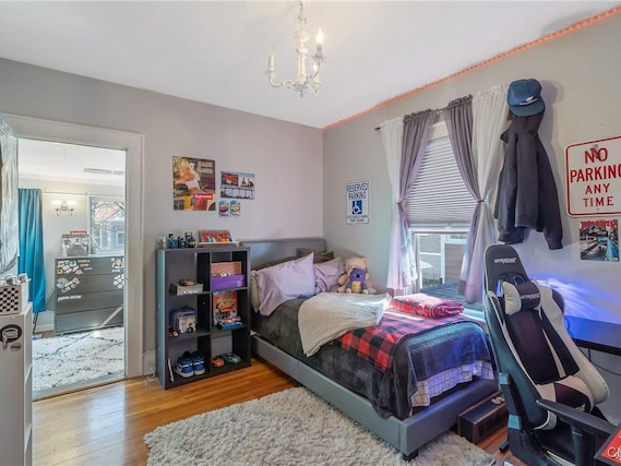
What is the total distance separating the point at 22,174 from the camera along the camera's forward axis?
4617 millimetres

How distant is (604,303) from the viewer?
1.97m

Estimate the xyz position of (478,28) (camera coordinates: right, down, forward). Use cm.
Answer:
(105, -128, 204)

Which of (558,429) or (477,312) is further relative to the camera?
(477,312)

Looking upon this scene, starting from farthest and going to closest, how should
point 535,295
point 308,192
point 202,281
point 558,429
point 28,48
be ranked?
point 308,192 → point 202,281 → point 28,48 → point 535,295 → point 558,429

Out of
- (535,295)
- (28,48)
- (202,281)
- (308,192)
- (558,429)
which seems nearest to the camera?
(558,429)

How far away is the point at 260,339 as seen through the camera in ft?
10.4

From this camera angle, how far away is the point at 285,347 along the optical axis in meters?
2.78

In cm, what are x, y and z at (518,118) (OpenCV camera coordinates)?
(140, -77, 220)

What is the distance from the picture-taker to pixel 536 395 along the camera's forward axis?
1.32 m

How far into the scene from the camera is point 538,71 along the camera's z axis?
221 cm

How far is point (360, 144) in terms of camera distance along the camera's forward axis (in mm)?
3532

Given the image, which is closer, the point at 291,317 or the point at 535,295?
the point at 535,295

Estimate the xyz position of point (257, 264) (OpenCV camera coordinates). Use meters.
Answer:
(-0.58, 0.34, 3.42)

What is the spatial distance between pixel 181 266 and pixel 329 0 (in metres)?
2.40

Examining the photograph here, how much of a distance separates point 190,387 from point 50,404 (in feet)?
3.24

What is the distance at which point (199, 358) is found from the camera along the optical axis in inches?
112

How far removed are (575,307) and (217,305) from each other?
2.77 m

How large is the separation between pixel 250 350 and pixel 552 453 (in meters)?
2.39

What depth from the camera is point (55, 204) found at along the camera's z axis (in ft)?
15.8

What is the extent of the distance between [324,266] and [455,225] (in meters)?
1.34

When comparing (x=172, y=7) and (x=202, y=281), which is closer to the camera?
(x=172, y=7)

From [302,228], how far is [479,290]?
2.03 meters
